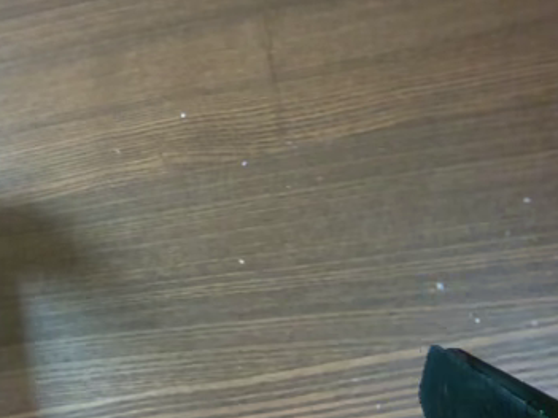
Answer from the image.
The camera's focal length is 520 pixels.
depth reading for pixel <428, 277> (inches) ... 11
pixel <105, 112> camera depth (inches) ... 12
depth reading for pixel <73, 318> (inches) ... 11
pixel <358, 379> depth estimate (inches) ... 10
